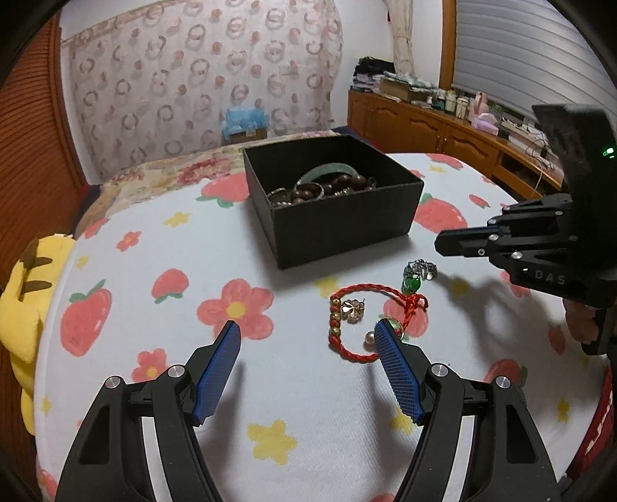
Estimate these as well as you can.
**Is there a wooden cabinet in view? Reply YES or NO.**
YES.

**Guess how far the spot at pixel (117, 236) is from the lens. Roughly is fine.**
Approximately 22 centimeters.

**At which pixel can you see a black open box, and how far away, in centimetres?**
(347, 231), 18 centimeters

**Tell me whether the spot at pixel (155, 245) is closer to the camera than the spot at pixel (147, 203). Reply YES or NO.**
YES.

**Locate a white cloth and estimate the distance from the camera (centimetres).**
(269, 386), 12 centimeters

